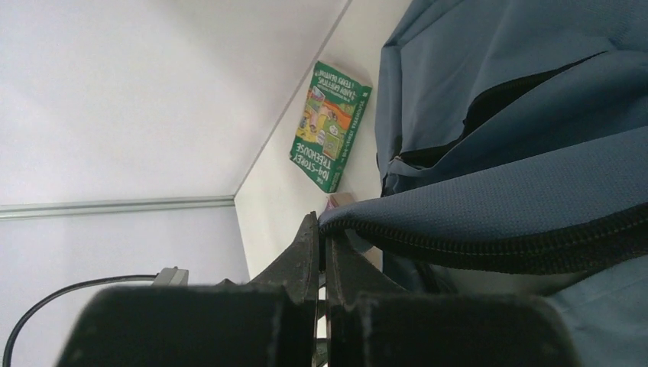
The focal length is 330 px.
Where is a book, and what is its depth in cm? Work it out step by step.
Pixel: (338, 95)
Endpoints: (309, 176), (345, 73)
Span in pixels = √((345 - 309)² + (176 - 73)²) = 109 px
Actual span ≈ 19.3 cm
Depth = focal length · actual span / span in pixels = 330 · 19.3 / 109 = 58.4 cm
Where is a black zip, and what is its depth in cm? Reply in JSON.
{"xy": [588, 246], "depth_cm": 10.6}
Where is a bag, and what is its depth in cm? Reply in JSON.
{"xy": [563, 130], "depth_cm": 26.6}
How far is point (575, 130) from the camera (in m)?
0.259
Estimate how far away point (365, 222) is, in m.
0.128
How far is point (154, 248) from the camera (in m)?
0.939
